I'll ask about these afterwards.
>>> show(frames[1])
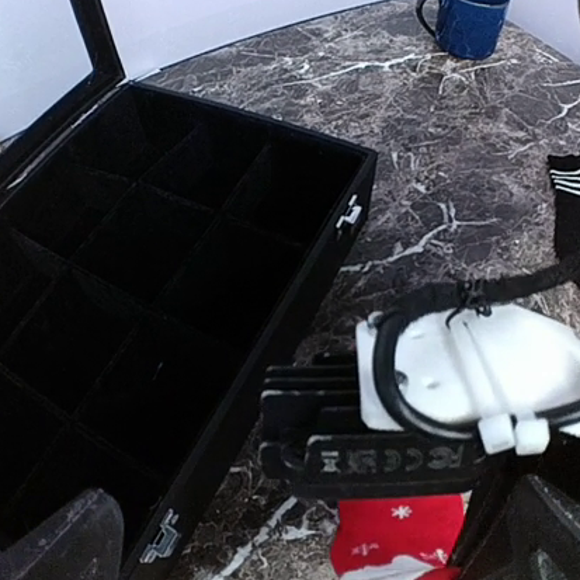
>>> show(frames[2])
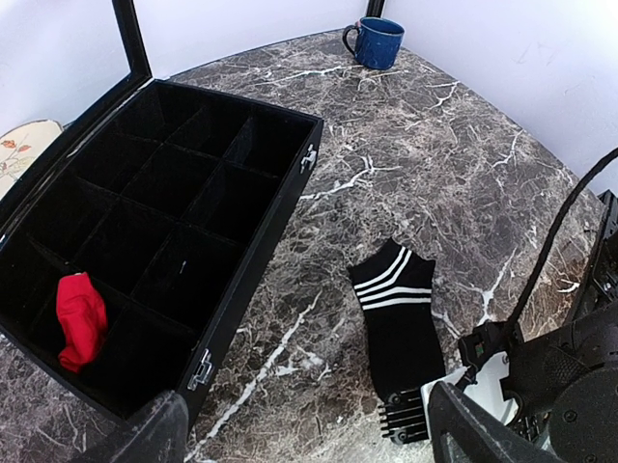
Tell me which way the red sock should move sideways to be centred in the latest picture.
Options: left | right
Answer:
right
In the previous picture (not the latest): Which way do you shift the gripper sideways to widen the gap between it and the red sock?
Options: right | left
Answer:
left
